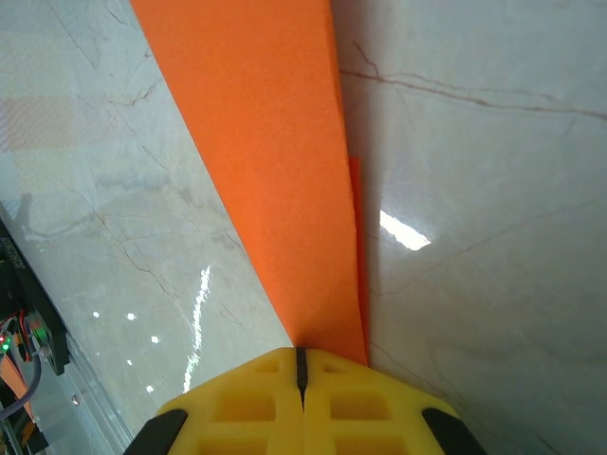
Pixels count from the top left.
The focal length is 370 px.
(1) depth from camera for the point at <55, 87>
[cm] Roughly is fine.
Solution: 16cm
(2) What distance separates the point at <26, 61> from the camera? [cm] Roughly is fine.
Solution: 18cm
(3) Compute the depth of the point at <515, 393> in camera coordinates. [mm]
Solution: 61mm
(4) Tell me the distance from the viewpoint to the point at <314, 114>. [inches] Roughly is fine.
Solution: 3in
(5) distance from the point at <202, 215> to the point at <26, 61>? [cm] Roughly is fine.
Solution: 15cm
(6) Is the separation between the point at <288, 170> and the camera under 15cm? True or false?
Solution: true
